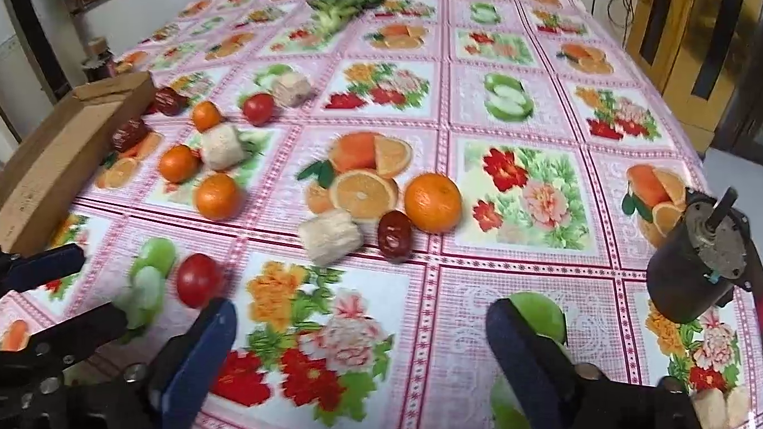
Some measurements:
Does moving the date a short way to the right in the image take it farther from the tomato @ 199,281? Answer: yes
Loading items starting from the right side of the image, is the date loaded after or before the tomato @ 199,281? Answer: before
